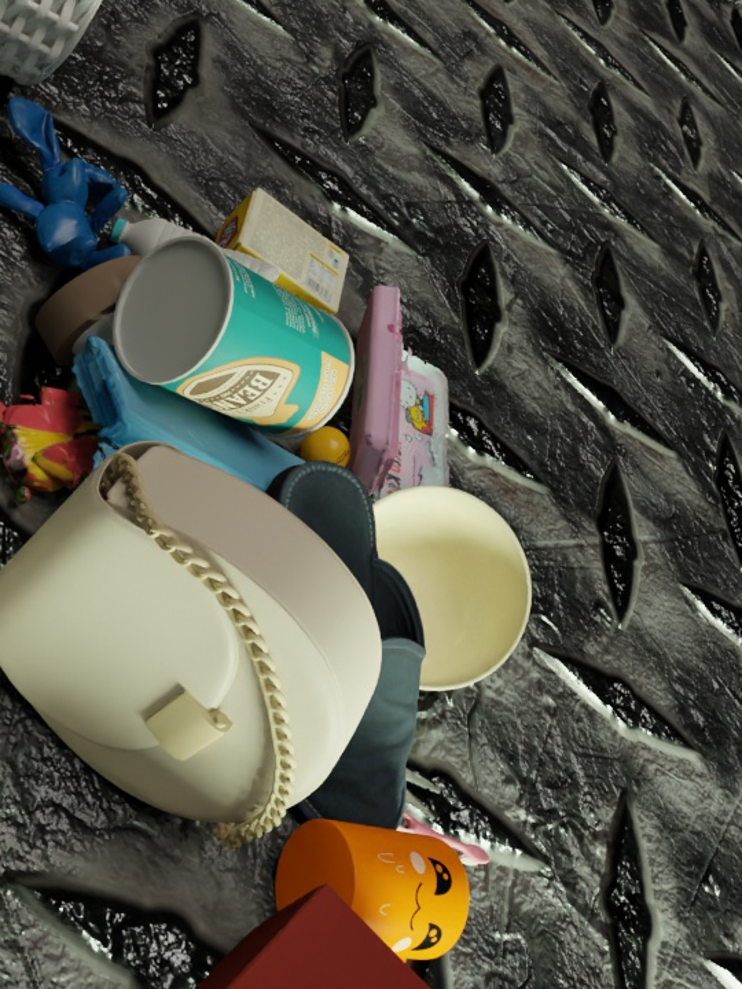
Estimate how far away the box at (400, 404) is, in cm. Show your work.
Edge pixels: (388, 285), (391, 492)
Real size across the line of sight: about 17.9 cm
Size in the image = sqrt((391 - 388)^2 + (492 - 285)^2) = 207 px
Focal length: about 1260 px
Depth = focal length * real size / size in the image = 1260 * 17.9 / 207 = 109.0 cm
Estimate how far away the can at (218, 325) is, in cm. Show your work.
Edge pixels: (121, 289), (351, 382)
Real size across the line of sight: about 17.1 cm
Size in the image = sqrt((351 - 121)^2 + (382 - 289)^2) = 248 px
Depth = focal length * real size / size in the image = 1260 * 17.1 / 248 = 86.9 cm
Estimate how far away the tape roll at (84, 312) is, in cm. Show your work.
Edge pixels: (137, 256), (55, 362)
Real size across the line of sight: about 9.6 cm
Size in the image = sqrt((137 - 55)^2 + (362 - 256)^2) = 134 px
Depth = focal length * real size / size in the image = 1260 * 9.6 / 134 = 90.3 cm
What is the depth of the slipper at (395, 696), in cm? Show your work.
Edge pixels: (335, 466), (372, 826)
Real size across the line of sight: about 24.2 cm
Size in the image = sqrt((372 - 335)^2 + (826 - 466)^2) = 362 px
Depth = focal length * real size / size in the image = 1260 * 24.2 / 362 = 84.2 cm
